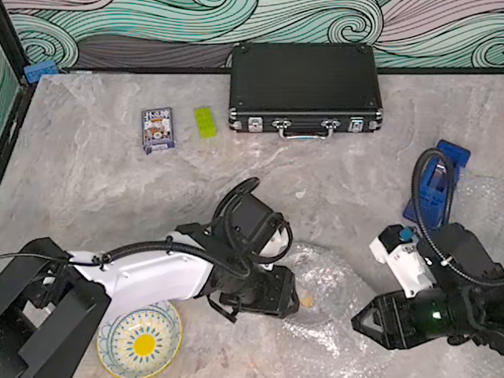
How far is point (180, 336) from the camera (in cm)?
82.0
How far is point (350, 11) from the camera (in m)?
1.178
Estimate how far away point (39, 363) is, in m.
0.448
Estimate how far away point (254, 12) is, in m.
1.179
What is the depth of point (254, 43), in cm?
121.7
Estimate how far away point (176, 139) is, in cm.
111.4
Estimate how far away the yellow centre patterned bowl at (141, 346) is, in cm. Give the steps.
Real size ≈ 12.1 cm
Edges: (101, 365), (181, 327)
Size in the image = √((181 - 101)² + (365 - 327)²) = 89 px
Focal length ≈ 570 px
Distance from the camera = focal length × real size / size in the image = 570 × 12.1 / 89 = 77.5 cm
